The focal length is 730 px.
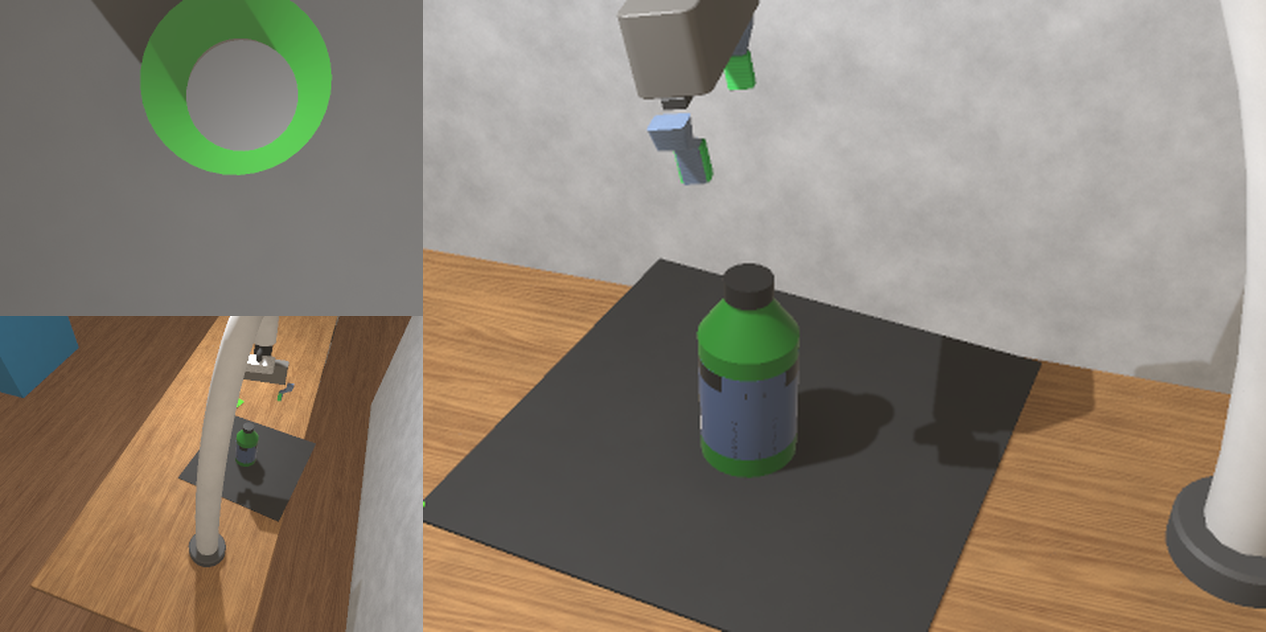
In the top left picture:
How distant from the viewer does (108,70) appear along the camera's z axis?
0.325 metres

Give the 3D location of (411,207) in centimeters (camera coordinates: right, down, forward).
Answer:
(9.2, 2.3, 33.9)

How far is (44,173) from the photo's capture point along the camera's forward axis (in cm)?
33.4

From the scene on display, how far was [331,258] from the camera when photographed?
1.127ft

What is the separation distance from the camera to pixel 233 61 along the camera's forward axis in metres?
0.193

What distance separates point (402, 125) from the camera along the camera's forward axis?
33.1 cm

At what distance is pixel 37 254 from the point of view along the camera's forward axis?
342mm

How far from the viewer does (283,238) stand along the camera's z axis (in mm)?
341

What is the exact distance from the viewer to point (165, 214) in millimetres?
339

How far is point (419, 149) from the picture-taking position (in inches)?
13.14
